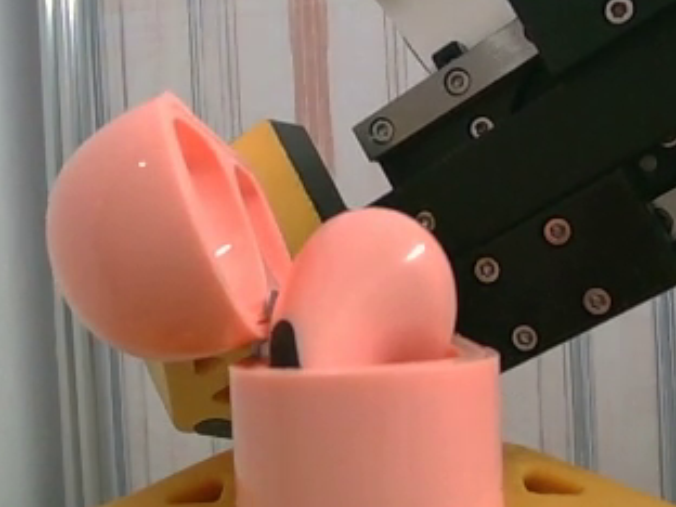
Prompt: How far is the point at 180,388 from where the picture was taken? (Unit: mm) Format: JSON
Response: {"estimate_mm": 120}

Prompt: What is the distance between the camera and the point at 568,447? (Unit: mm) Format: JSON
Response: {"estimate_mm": 736}

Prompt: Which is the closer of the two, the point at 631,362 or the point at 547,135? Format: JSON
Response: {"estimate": "point at 547,135"}

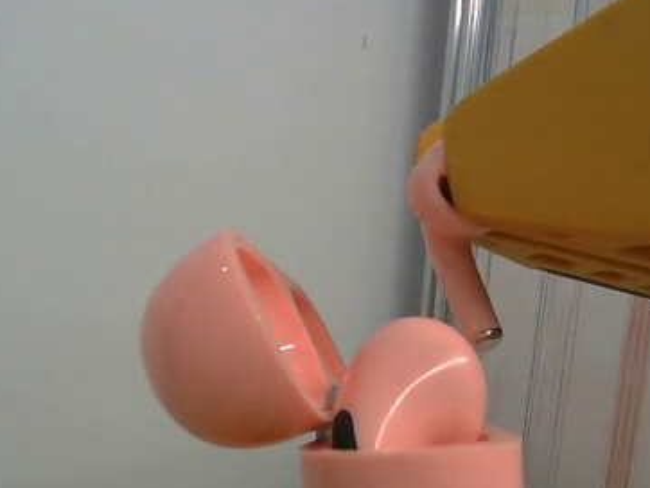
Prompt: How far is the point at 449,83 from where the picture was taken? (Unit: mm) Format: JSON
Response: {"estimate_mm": 866}

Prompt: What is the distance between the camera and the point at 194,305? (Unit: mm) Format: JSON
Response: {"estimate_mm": 72}

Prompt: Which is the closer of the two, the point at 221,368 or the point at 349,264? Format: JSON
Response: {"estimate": "point at 221,368"}

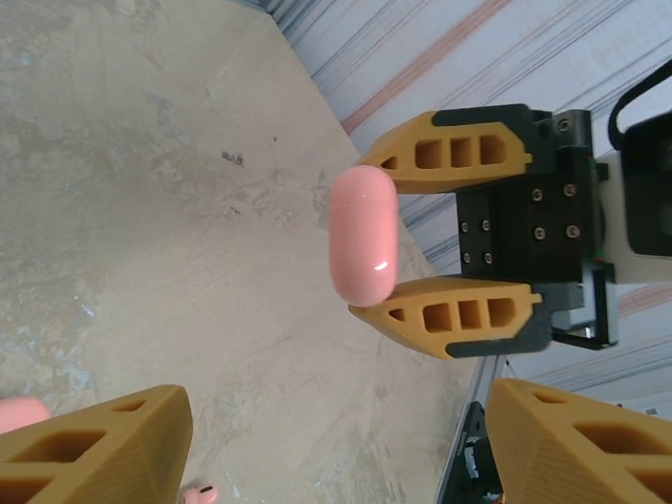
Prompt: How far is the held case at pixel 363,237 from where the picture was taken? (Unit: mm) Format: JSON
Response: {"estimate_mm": 120}

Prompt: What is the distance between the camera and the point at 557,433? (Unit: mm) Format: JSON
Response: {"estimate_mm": 67}

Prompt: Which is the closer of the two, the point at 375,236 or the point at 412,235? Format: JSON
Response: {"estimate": "point at 375,236"}

